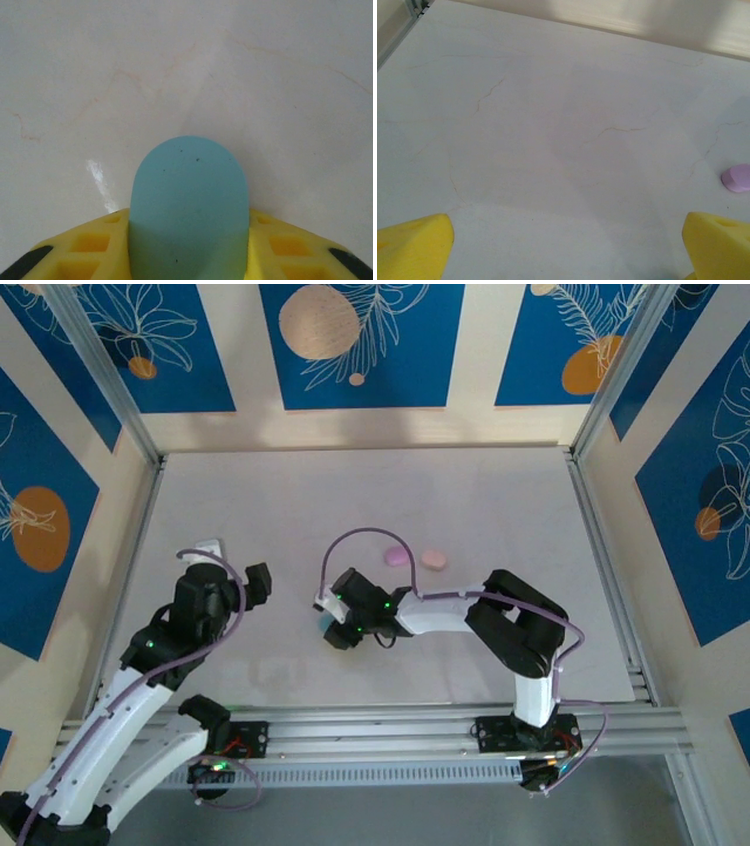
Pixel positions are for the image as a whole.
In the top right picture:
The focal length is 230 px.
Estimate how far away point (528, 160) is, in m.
0.344
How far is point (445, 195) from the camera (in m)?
0.298
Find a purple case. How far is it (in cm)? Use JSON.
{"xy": [738, 178], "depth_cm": 35.5}
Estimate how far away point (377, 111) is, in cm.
34.8
